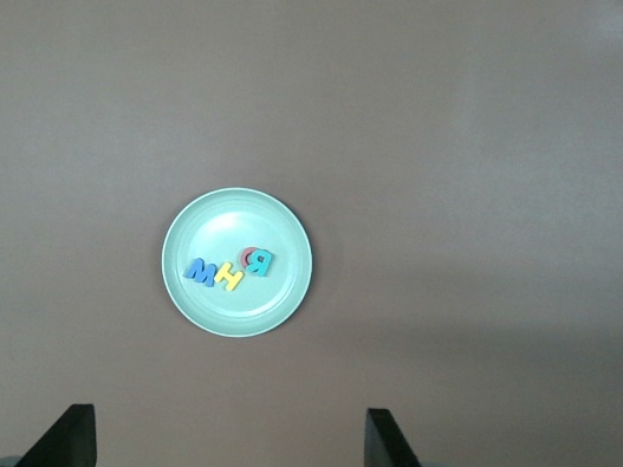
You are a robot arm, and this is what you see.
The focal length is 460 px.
Compared to 30 cm, is the mint green plate wider?

No

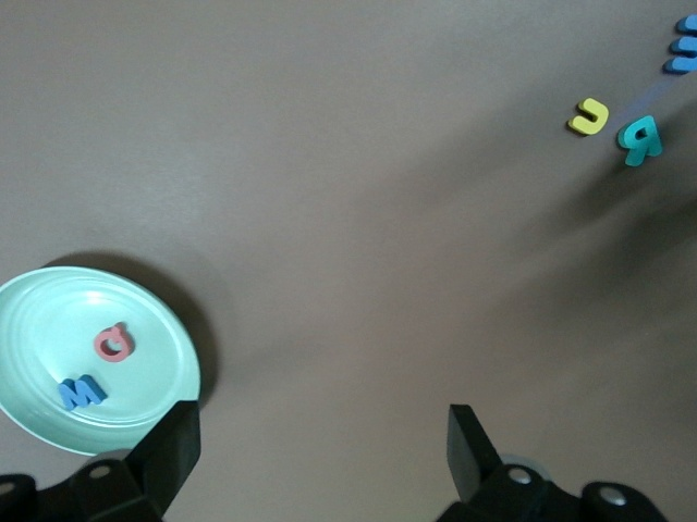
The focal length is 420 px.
Compared to 4 cm, is the blue letter at (639, 136) wider?

No

